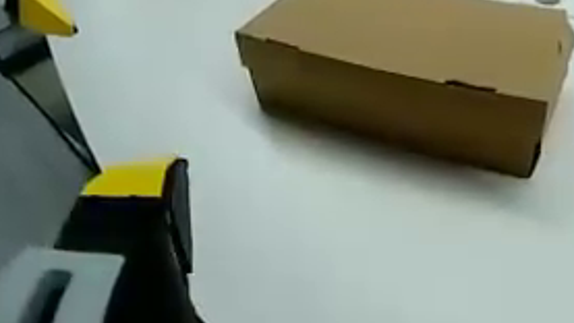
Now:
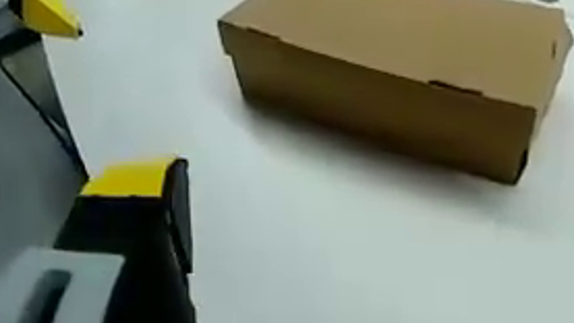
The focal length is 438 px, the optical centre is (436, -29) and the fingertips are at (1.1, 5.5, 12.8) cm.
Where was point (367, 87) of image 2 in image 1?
[383, 90]
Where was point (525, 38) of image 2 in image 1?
[530, 39]
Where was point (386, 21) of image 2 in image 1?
[398, 27]
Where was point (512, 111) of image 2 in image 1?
[526, 106]
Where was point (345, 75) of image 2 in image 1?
[361, 79]
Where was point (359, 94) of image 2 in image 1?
[374, 97]
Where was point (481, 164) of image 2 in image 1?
[495, 159]
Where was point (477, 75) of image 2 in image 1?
[488, 74]
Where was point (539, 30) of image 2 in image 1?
[544, 31]
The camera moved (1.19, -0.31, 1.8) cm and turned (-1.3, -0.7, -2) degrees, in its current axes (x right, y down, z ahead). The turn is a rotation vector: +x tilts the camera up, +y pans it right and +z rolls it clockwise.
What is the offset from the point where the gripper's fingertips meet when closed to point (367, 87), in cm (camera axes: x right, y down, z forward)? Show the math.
Same point in image 1: (383, 90)
Lens distortion: small
Without the rotation = (383, 90) rotated by (1.3, 0.7, 2) degrees = (385, 77)
Disparity in x = 385 - 367 = 18 px
Pixels from centre = 385 - 436 = -51 px
Depth = (focal length * move right - pixels from centre * move ahead) / disparity = (438 * 1.19 - (-51) * 1.8) / 18 = (521.22 - (-91.8)) / 18 = 613.02 / 18 = 34.1 cm
Right of the camera: about -5.5 cm
Down from the camera: about 9.4 cm
Offset = (right, down, depth) - fingertips = (-5.5, 9.4, 34.1) - (1.1, 5.5, 12.8) = (-6.6, 3.9, 21.3) cm
If I closed now, would that point be between the fingertips? no
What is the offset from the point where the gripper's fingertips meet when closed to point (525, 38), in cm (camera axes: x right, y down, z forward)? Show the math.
Same point in image 1: (530, 39)
Lens distortion: small
Without the rotation = (530, 39) rotated by (1.3, 0.7, 2) degrees = (533, 32)
Disparity in x = 533 - 525 = 8 px, too small to triangulate
Estimated depth: about 36.7 cm
Right of the camera: about 7.7 cm
Down from the camera: about 5.7 cm
Offset = (right, down, depth) - fingertips = (7.7, 5.7, 36.7) - (1.1, 5.5, 12.8) = (6.6, 0.2, 23.9) cm
If I closed now, would that point be between the fingertips? no
